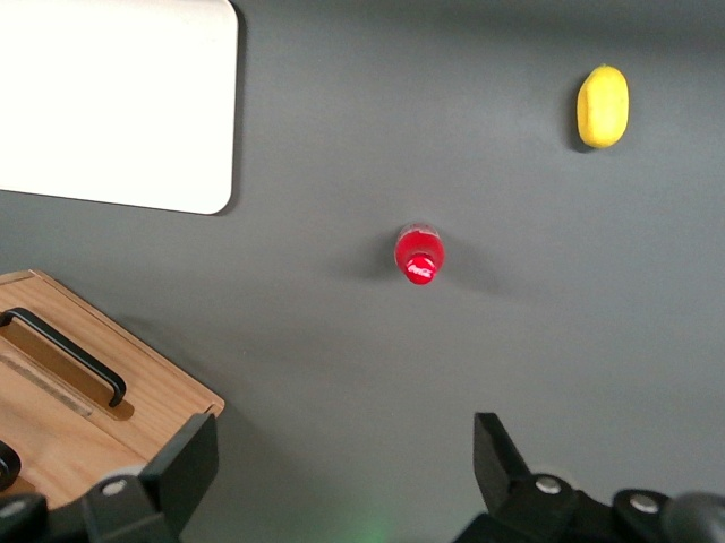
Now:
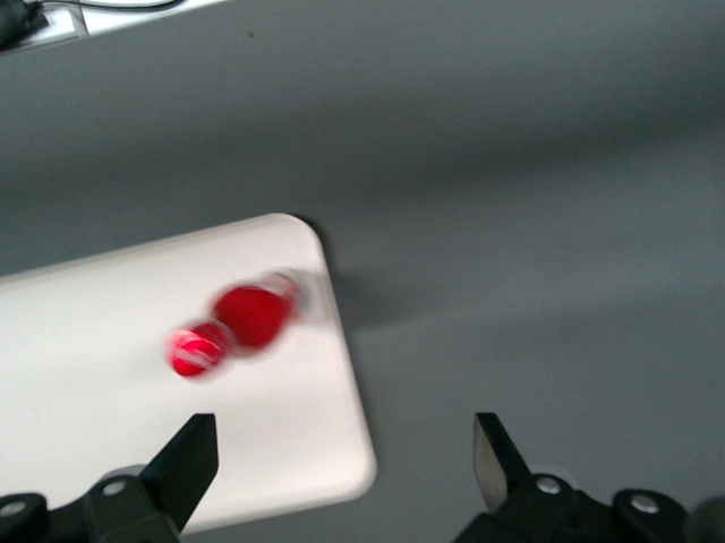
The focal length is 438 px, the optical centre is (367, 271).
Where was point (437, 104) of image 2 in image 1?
out of view
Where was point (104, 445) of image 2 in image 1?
[58, 130]
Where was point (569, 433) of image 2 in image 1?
[373, 229]
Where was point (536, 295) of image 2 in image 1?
[380, 120]
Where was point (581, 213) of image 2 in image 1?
[431, 70]
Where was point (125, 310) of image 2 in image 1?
[94, 34]
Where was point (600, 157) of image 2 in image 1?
[457, 32]
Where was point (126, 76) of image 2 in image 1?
out of view
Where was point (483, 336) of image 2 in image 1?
[335, 138]
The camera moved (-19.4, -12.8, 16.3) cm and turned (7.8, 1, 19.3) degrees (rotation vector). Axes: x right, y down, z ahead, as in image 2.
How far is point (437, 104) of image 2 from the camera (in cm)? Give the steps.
In image 1: out of view, so can't triangulate
Depth ≈ 37.6 cm
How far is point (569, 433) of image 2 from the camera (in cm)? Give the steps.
In image 1: (373, 229)
Lens distortion: small
With the camera's turn undone = (373, 229) rotated by (-7.8, -1, -19.3) degrees = (361, 289)
Disparity in x = 361 - 569 = -208 px
Pixels from centre = 361 - 367 = -6 px
Depth = (focal length × move right - pixels from centre × move ahead) / disparity = (438 × (-19.4) - (-6) × 16.3) / (-208) = (-8497.2 - (-97.8)) / (-208) = -8399.4 / (-208) = 40.4 cm
